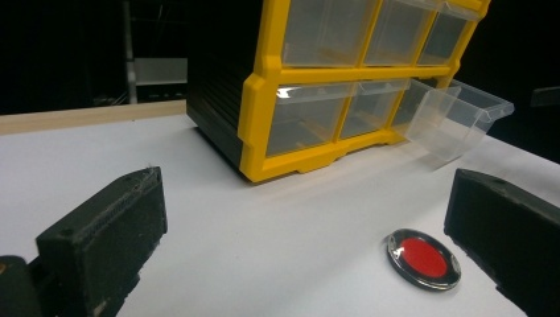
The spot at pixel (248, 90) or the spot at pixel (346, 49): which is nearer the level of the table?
the spot at pixel (248, 90)
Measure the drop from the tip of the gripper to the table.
0.13m
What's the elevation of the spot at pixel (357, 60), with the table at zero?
0.13m
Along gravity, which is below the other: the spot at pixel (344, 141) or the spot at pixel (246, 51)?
the spot at pixel (344, 141)
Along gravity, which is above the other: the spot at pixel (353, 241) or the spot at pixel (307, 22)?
the spot at pixel (307, 22)
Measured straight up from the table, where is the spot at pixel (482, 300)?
0.00m
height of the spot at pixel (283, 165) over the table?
0.02m
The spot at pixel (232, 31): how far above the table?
0.14m
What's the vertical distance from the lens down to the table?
0.19m
